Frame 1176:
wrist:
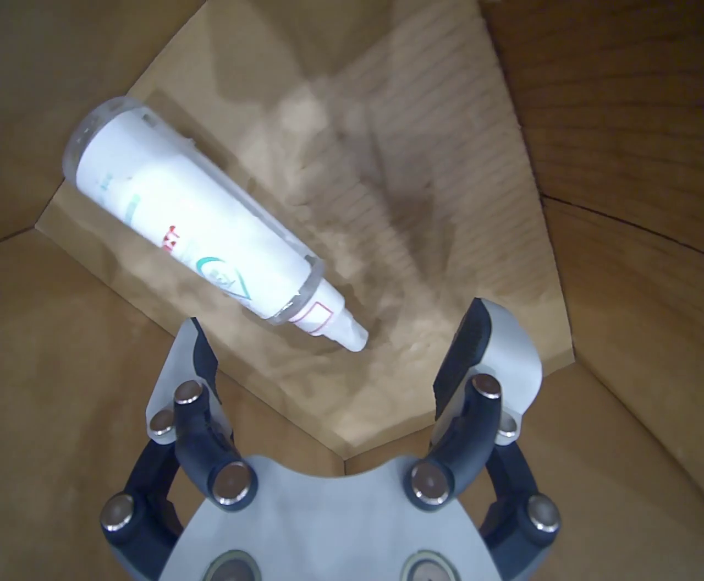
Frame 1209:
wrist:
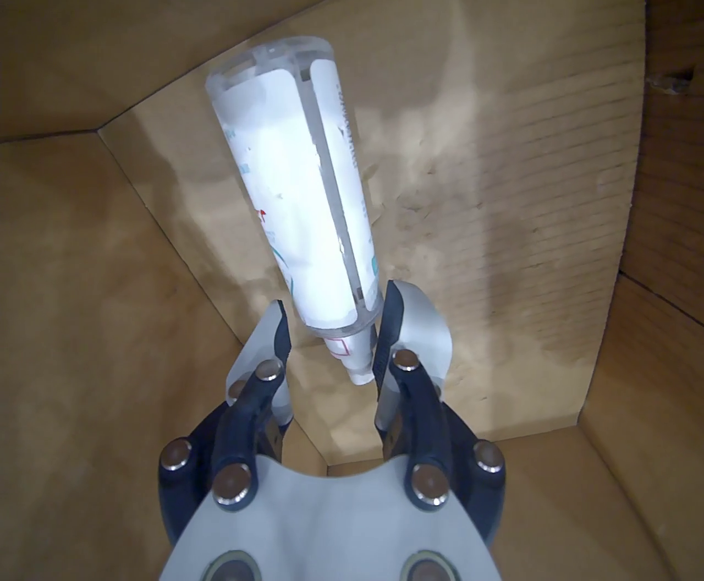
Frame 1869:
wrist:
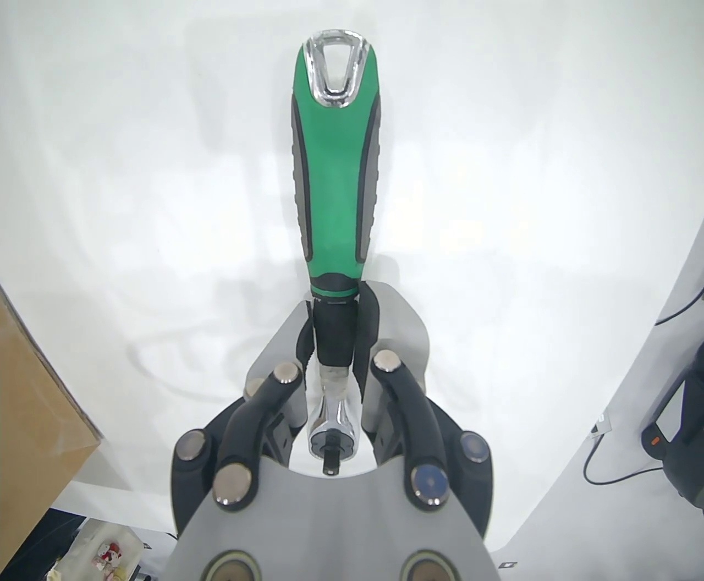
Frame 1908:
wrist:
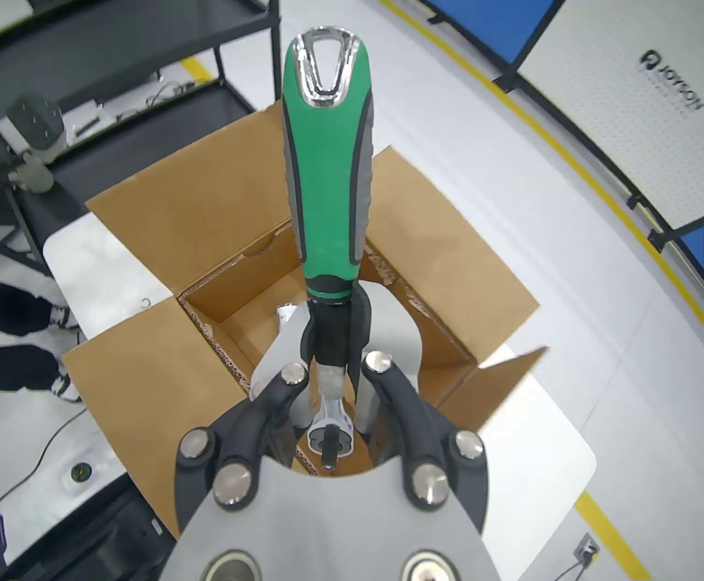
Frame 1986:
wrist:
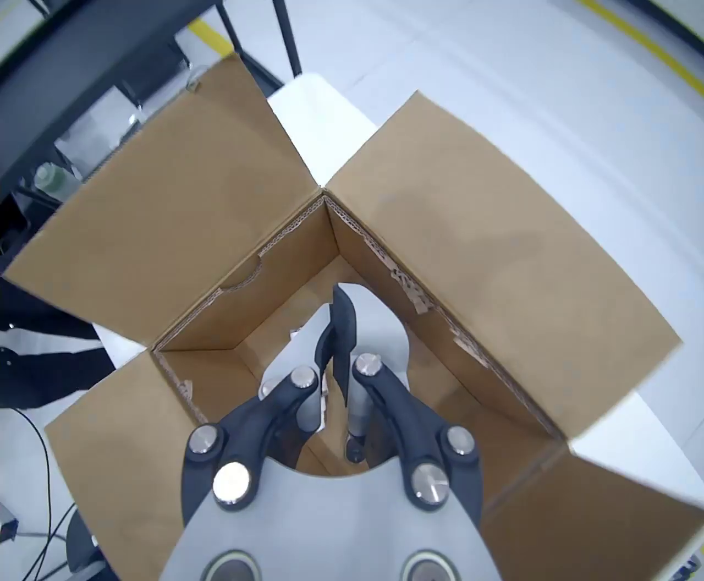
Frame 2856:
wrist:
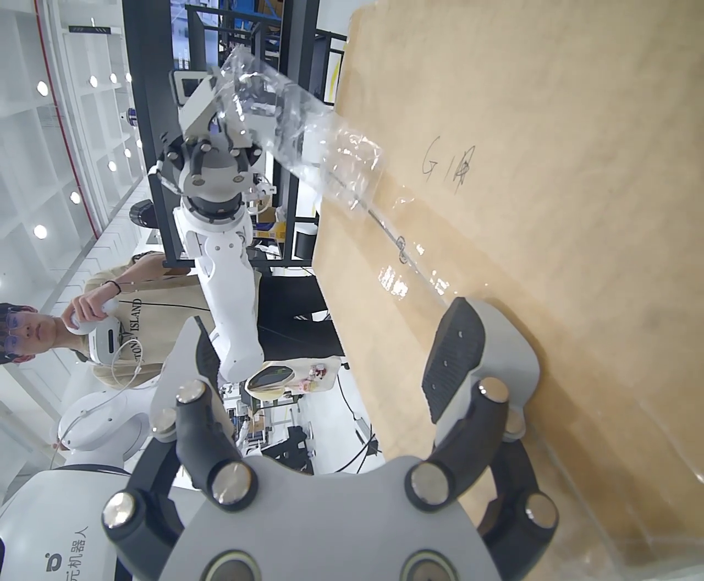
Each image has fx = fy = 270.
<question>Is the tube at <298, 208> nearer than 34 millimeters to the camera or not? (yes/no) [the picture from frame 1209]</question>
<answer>no</answer>
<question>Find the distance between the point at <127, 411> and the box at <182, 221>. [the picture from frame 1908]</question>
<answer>roughly 191 millimeters</answer>
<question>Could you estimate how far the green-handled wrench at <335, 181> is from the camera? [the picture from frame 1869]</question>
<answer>roughly 82 millimeters</answer>
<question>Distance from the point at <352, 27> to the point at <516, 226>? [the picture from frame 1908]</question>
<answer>roughly 1829 millimeters</answer>
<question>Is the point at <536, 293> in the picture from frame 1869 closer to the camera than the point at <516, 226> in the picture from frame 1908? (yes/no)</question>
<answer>yes</answer>
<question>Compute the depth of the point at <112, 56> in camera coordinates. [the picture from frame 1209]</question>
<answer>roughly 67 millimeters</answer>
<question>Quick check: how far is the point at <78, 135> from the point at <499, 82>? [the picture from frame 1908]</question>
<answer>roughly 2621 millimeters</answer>
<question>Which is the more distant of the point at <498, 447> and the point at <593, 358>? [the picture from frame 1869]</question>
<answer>the point at <498, 447></answer>
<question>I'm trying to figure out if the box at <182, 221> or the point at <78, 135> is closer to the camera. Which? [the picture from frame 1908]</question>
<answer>the box at <182, 221></answer>
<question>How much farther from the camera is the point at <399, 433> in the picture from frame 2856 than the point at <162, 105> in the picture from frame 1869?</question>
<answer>71 millimeters</answer>
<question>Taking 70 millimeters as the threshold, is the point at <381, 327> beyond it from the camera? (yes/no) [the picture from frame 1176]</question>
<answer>yes</answer>
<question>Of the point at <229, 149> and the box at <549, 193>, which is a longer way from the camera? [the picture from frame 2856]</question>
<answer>the point at <229, 149></answer>
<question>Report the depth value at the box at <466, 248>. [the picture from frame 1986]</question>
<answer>roughly 220 millimeters</answer>
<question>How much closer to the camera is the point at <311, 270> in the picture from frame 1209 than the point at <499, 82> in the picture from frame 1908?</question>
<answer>1782 millimeters</answer>
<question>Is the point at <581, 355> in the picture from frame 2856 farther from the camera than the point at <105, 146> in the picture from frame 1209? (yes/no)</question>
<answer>no</answer>
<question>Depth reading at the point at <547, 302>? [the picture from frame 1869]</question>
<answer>roughly 128 millimeters</answer>
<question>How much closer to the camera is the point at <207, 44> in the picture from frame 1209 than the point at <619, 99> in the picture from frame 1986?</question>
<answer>1039 millimeters</answer>
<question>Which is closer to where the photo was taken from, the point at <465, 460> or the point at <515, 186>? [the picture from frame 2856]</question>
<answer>the point at <465, 460></answer>
